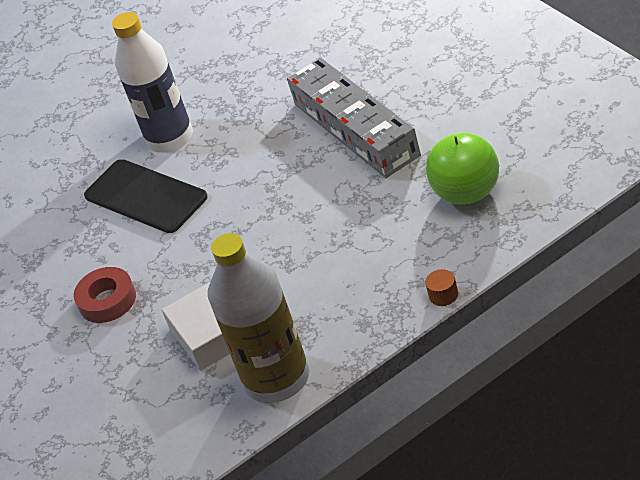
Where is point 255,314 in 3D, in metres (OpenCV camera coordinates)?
(-0.060, 0.070, 1.596)

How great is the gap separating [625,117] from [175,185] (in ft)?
1.660

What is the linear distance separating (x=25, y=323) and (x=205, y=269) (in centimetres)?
20.3

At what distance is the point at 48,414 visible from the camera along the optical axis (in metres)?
1.740

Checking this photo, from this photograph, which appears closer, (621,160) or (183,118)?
(621,160)

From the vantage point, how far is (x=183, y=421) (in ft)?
5.553

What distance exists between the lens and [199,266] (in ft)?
6.046

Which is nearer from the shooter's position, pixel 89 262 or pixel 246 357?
pixel 246 357

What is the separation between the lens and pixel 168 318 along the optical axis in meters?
1.752

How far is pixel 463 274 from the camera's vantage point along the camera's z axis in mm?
1747

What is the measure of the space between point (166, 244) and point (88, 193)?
13.7 cm

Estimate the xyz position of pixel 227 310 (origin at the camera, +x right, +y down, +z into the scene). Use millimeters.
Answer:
(-86, 66, 1595)

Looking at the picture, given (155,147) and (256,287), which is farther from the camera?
(155,147)

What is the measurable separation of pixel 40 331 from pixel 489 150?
0.514m

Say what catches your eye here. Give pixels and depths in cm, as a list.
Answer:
- bottle (150,86): 192.2 cm
- cap (441,287): 171.0 cm

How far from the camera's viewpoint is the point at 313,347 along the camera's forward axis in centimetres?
172.3

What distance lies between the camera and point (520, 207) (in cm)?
179.6

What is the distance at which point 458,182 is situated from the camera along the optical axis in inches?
69.73
